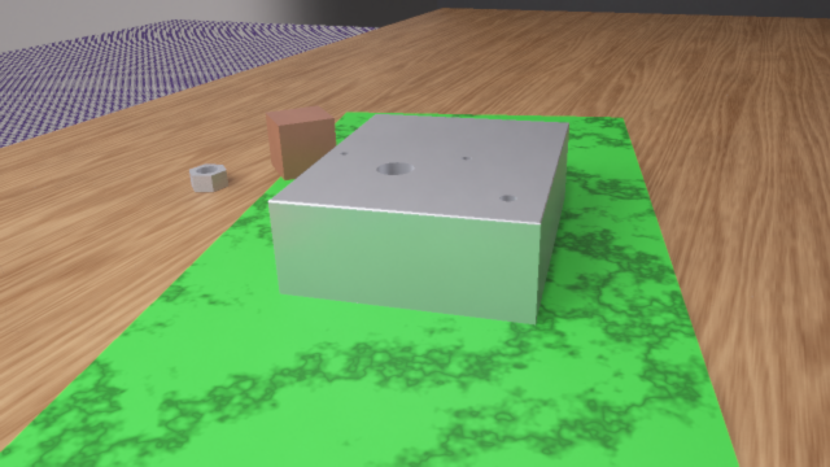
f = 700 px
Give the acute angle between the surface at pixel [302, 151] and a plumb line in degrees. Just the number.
0
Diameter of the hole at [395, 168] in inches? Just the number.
0.8
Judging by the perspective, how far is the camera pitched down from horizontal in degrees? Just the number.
25
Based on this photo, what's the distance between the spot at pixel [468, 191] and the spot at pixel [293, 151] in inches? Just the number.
8.5
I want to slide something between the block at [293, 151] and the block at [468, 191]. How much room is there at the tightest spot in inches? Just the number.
1.8
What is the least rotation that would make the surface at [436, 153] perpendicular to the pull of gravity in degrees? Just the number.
0
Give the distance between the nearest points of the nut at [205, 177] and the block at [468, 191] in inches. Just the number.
4.6
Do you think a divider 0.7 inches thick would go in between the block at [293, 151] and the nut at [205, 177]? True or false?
true
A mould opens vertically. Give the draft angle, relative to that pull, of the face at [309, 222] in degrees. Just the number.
0
